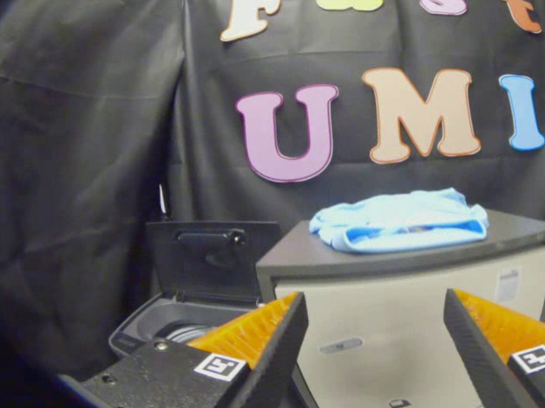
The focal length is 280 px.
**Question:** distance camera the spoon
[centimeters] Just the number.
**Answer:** Not visible

**Question:** The grey cabinet seen at (415, 340) — depth, in centimeters? Just the number.
**Answer:** 28.6

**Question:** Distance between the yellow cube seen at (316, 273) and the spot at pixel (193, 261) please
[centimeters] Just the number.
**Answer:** Not in view

**Question:** So how far away from us is the washing machine in this picture, in centimeters? Just the number.
**Answer:** 66.7

